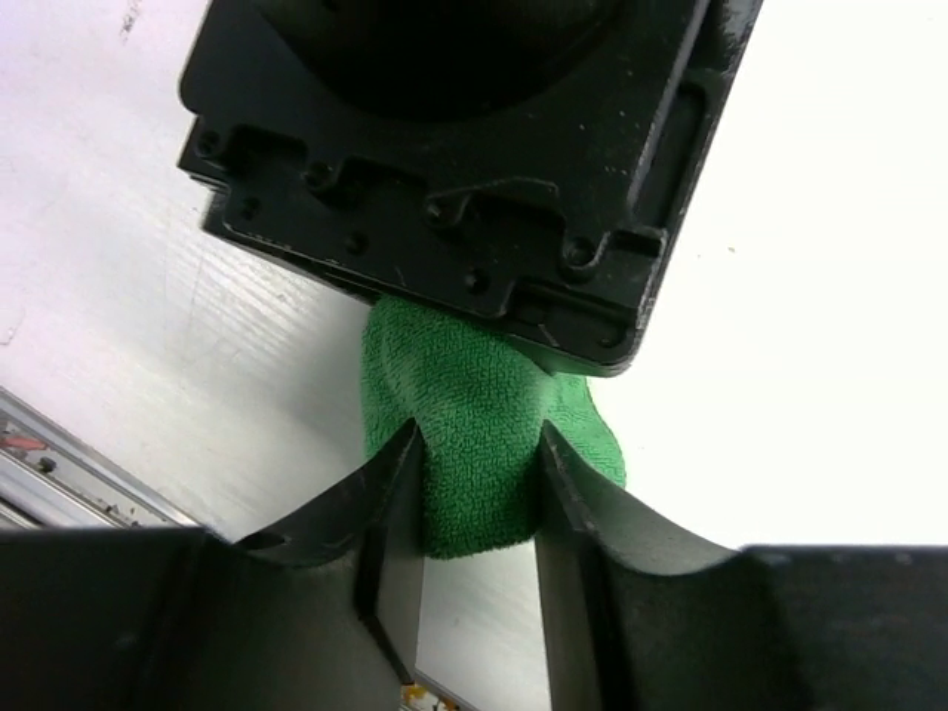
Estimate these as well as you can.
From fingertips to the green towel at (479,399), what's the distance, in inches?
0.9 inches
